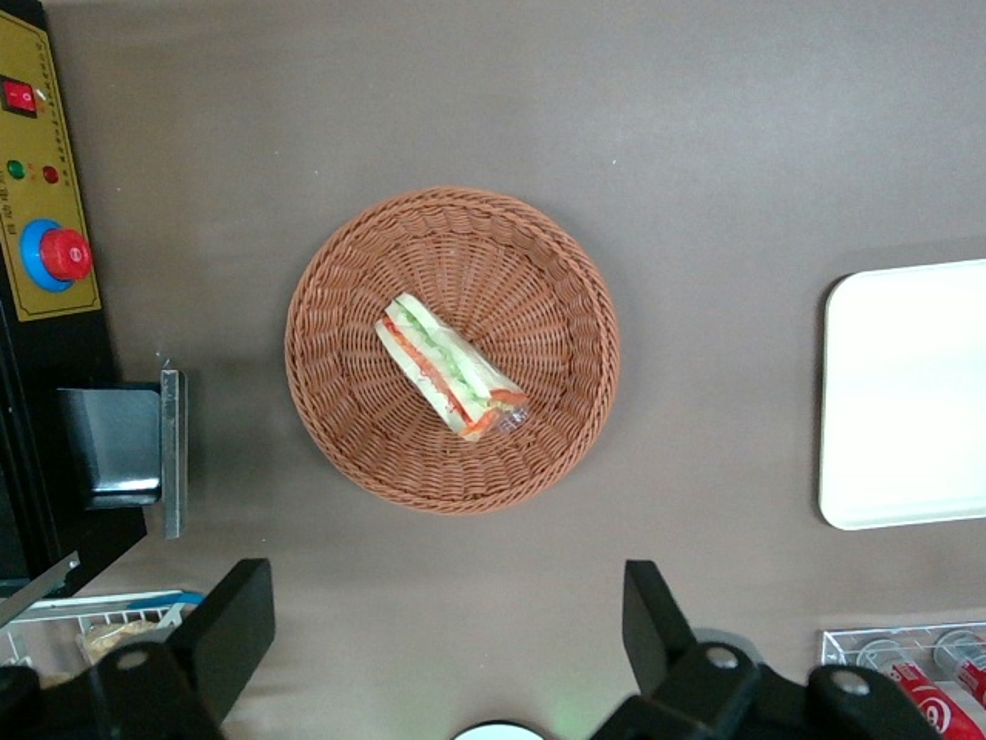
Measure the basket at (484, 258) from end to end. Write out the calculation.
True size: about 29.0 cm
Edges: (285, 351), (618, 351)
Size in pixels = 618 - 285 = 333 px
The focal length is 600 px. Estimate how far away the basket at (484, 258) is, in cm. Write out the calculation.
Distance from the camera = focal length * true size / size in pixels = 600 * 29.0 / 333 = 52.3 cm
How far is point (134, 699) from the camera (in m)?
0.094
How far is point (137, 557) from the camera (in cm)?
63.7
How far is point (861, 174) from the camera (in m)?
0.533
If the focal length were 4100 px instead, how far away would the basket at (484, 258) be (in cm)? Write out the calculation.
Distance from the camera = focal length * true size / size in pixels = 4100 * 29.0 / 333 = 357.1 cm
